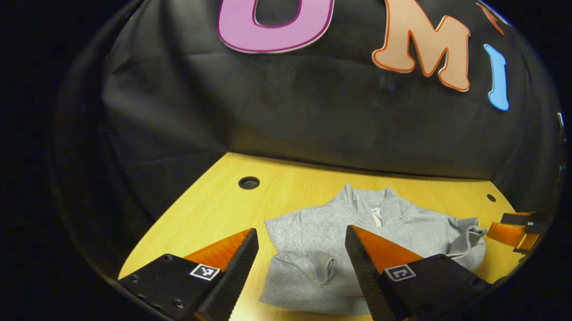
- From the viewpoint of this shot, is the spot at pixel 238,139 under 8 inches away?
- No.
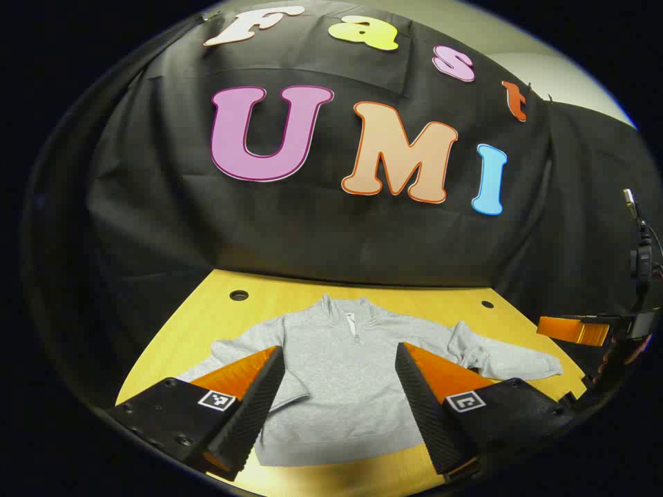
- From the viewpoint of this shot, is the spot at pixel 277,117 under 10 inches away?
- No.
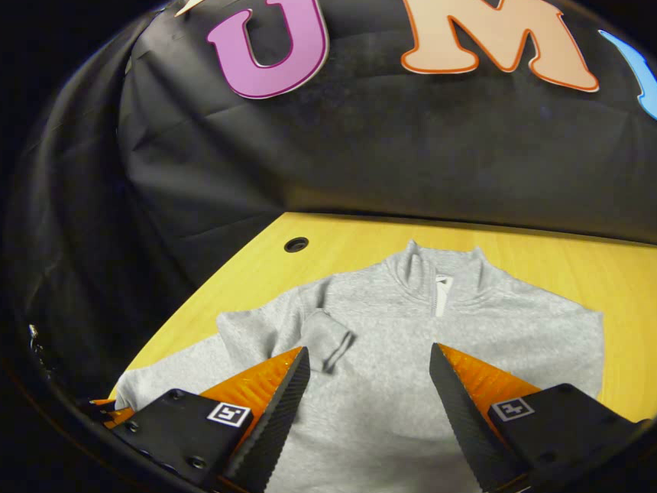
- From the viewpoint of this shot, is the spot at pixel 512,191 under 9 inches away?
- No.
